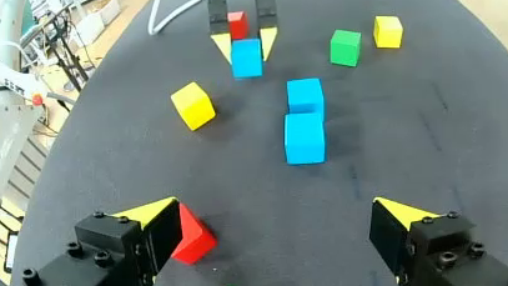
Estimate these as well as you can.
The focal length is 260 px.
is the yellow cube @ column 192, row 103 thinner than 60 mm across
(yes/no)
Yes
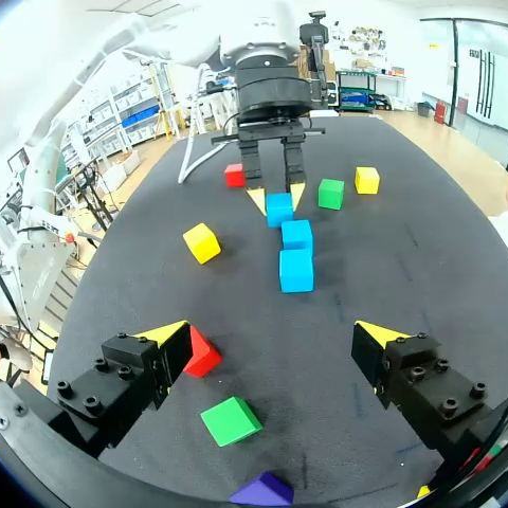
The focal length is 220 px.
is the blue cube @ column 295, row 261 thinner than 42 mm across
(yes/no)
Yes
